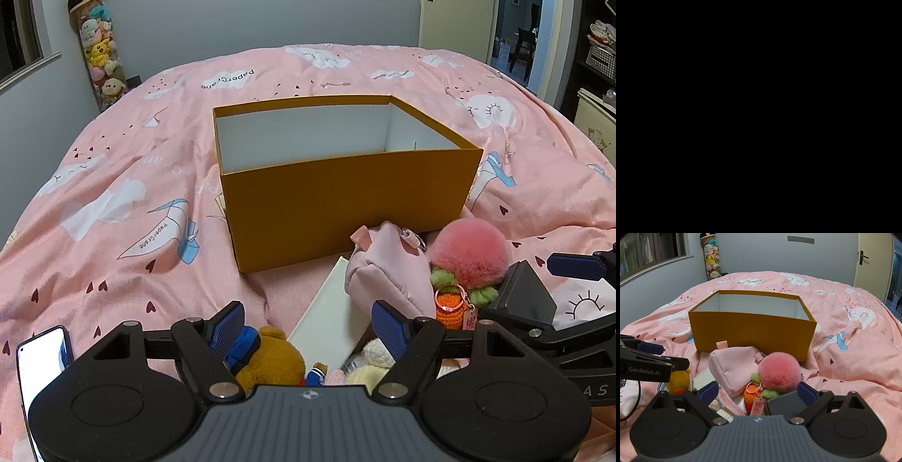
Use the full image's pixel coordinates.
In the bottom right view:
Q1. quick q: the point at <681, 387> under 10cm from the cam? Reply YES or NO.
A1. NO

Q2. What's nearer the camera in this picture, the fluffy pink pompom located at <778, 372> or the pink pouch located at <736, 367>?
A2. the fluffy pink pompom

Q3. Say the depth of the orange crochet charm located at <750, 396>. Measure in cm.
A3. about 22cm

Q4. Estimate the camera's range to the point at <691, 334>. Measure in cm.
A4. about 41cm

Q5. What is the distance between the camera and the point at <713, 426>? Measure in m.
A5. about 0.05m

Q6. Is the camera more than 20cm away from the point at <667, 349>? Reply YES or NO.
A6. YES

